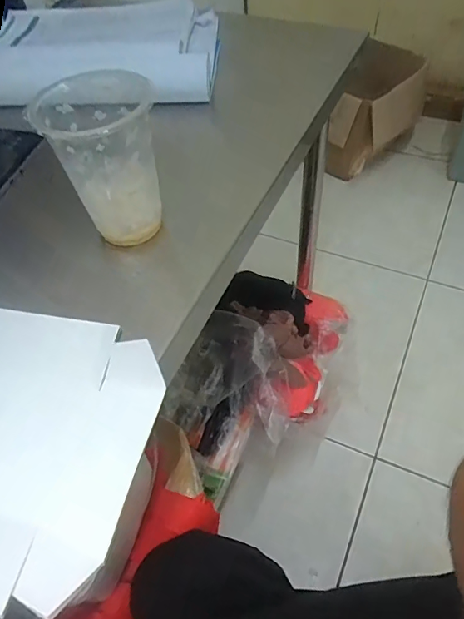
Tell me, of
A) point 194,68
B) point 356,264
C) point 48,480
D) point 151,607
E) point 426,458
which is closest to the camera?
point 48,480

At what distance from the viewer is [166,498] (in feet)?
1.751

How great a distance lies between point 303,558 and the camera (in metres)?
0.987

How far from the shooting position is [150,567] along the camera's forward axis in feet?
1.349

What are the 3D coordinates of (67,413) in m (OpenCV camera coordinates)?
(-0.110, 0.070, 0.316)

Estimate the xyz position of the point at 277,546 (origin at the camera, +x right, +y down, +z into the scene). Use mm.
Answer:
(95, 494, 988)

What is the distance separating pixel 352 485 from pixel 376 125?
1.273 m

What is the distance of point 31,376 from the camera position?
13.10 inches

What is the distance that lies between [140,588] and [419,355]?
1.207 metres

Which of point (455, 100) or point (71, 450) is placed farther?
point (455, 100)

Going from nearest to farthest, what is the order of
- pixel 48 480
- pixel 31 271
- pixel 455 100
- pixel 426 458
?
pixel 48 480, pixel 31 271, pixel 426 458, pixel 455 100

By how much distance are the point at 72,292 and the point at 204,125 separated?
1.711ft

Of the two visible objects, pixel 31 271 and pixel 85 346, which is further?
pixel 31 271

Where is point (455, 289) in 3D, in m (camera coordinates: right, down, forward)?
(0.704, -0.062, 1.491)

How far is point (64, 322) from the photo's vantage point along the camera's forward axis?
0.337 metres

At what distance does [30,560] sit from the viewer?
261 millimetres

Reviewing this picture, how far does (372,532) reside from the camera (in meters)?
1.045

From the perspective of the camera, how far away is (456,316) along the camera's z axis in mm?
1455

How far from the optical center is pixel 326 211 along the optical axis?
1826mm

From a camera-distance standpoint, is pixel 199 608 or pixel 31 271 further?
pixel 31 271

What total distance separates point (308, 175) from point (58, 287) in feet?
1.826

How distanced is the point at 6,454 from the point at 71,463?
1.78 inches

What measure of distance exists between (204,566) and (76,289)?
0.713 metres
